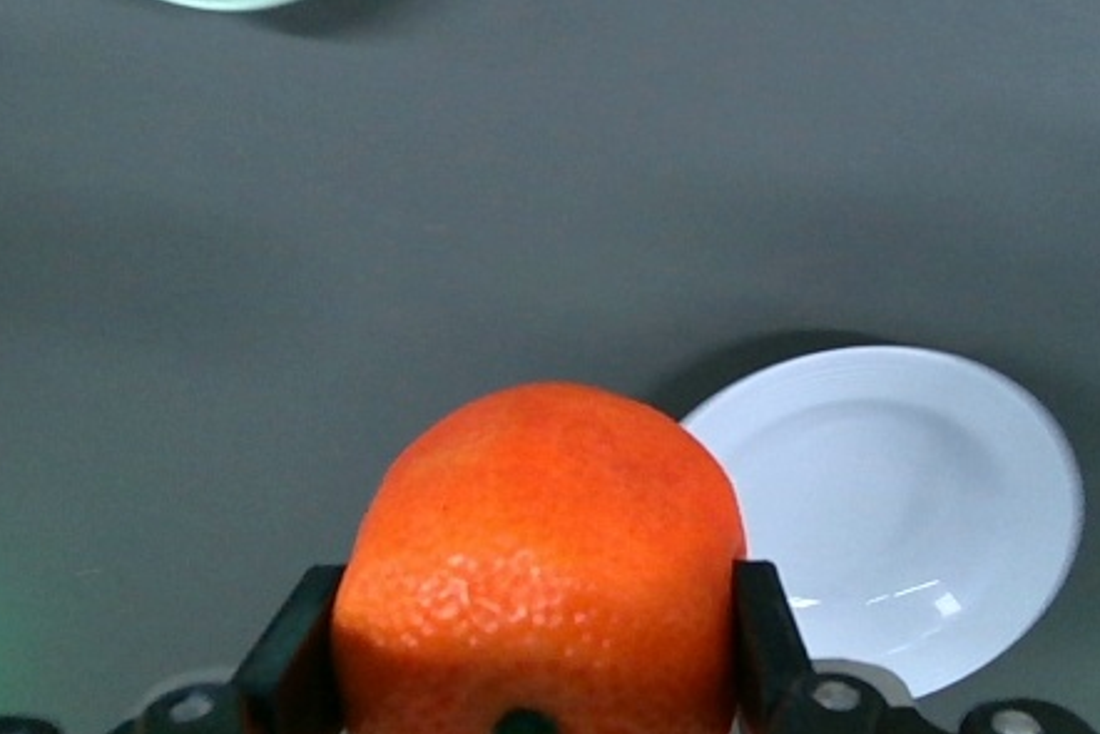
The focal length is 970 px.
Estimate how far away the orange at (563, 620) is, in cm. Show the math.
Real size ≈ 5.7 cm
Edges: (335, 607), (730, 631)
Apparent size = √((730 - 335)² + (631 - 607)²) = 396 px
Depth = focal length × real size / apparent size = 970 × 5.7 / 396 = 14.0 cm
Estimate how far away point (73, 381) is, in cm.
47.1
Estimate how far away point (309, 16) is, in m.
0.405
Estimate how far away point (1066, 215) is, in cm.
44.2
